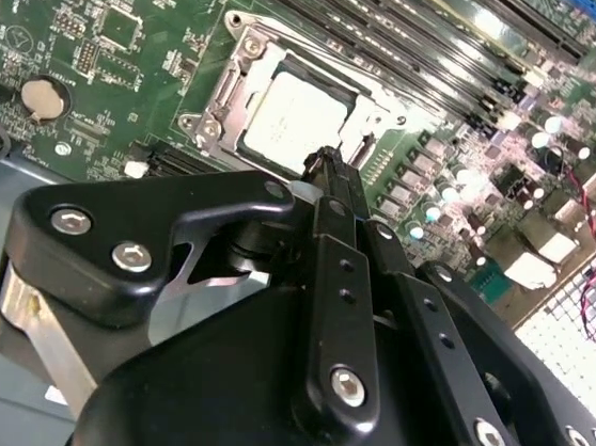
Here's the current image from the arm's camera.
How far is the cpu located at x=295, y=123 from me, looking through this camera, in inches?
Estimated at 8.2 in.

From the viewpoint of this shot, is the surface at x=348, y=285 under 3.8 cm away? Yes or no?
No

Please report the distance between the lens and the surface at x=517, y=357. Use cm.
9.6 cm from the camera.

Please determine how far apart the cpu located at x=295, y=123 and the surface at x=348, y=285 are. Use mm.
Straight line: 136 mm.

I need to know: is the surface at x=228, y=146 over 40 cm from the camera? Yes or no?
No

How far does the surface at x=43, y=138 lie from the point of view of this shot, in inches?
It's roughly 8.8 in from the lens.

